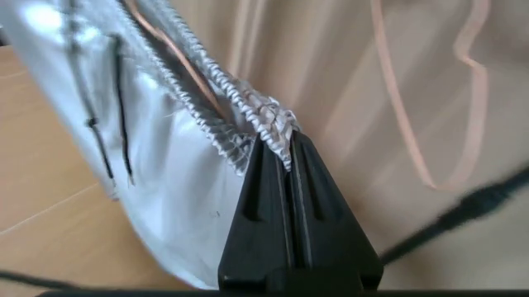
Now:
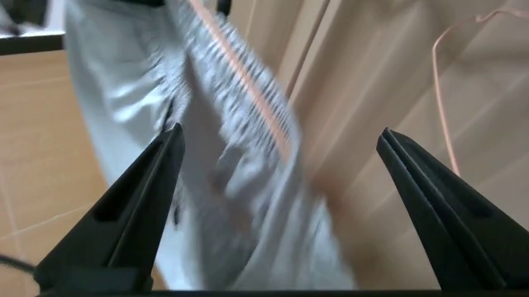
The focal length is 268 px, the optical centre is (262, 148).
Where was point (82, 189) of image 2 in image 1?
[46, 189]
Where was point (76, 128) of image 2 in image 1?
[28, 128]
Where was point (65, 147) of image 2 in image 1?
[19, 149]
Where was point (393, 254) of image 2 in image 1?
[364, 199]
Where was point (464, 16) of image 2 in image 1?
out of view
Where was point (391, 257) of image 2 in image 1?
[362, 203]
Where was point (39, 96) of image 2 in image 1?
out of view
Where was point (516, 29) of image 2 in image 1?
out of view
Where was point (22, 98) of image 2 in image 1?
out of view
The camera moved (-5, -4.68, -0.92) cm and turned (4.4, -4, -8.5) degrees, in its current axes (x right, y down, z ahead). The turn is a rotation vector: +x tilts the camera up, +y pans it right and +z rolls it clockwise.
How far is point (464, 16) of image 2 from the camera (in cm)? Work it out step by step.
Same point in image 1: out of view, so can't triangulate
Depth ~ 40.9 cm
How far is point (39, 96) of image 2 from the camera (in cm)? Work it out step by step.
Same point in image 1: out of view, so can't triangulate
Depth ~ 126.5 cm
